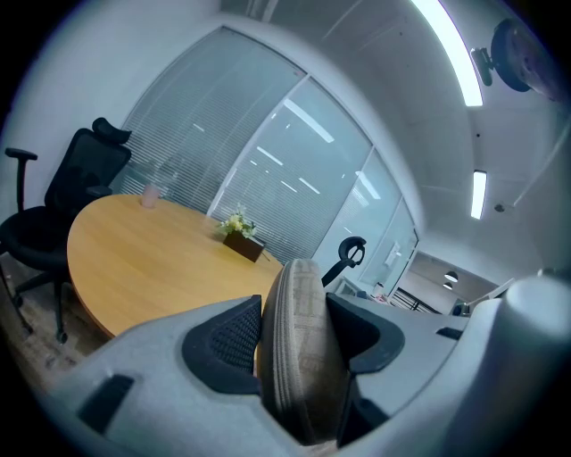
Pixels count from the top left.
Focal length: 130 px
closer to camera (the surface at (248,128) vs the surface at (318,192)) ... The surface at (248,128)
the surface at (317,236) camera depth ... 1.39 metres
distance from camera to the surface at (311,237) ... 1.37 metres
lens-to-surface at (204,165) distance ... 0.86 metres
the surface at (365,289) camera range ... 1.57 metres
